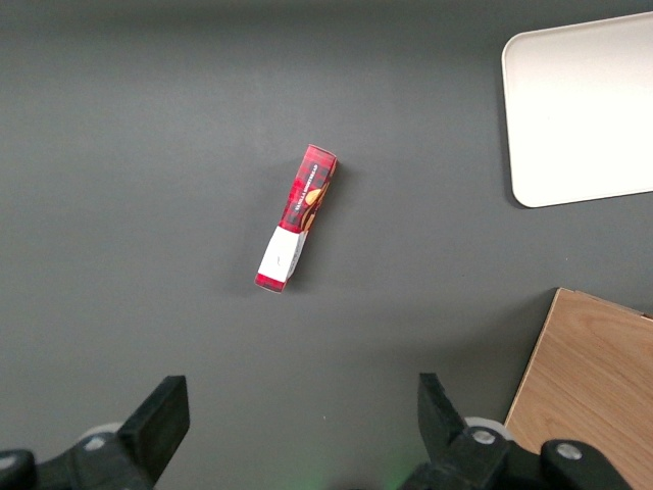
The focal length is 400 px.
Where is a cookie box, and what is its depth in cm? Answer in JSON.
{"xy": [297, 216], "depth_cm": 54.7}
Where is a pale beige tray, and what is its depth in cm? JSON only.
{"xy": [582, 111], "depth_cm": 61.3}
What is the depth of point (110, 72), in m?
0.62
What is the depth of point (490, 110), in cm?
61.8
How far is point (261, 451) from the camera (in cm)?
70.6
